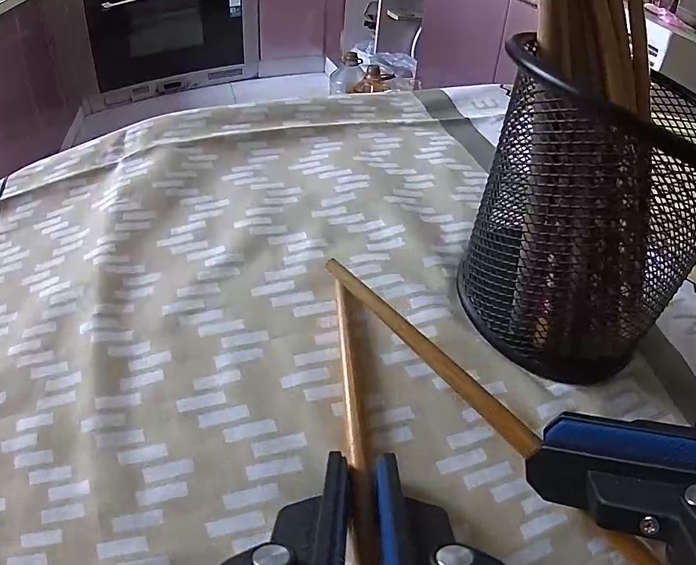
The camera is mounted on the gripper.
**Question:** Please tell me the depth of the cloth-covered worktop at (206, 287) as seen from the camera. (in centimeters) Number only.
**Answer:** 17.0

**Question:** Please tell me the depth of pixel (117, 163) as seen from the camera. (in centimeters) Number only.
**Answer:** 22.6

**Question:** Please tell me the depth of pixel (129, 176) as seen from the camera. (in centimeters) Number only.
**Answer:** 21.7

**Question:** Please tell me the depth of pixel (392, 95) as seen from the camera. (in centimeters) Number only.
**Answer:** 30.0

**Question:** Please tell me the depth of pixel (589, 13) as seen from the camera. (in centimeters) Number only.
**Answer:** 12.6

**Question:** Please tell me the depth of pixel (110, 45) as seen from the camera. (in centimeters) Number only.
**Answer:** 179.5

